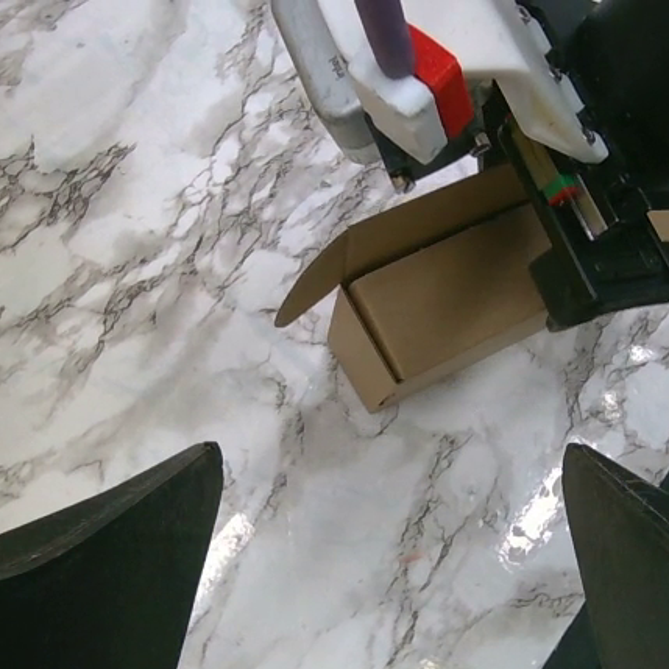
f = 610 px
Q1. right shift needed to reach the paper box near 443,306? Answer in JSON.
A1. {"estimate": true}

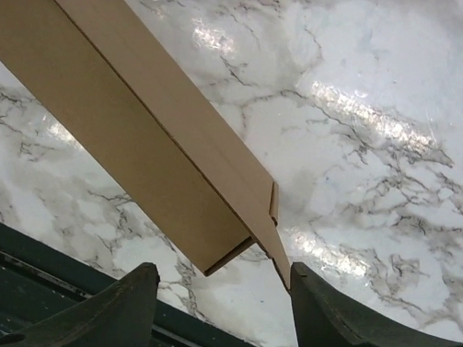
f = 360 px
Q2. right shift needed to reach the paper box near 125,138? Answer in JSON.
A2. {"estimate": false}

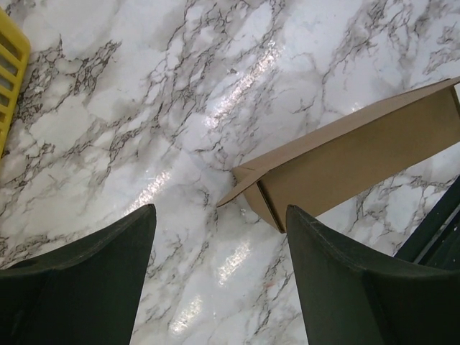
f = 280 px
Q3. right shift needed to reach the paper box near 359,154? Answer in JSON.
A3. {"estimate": true}

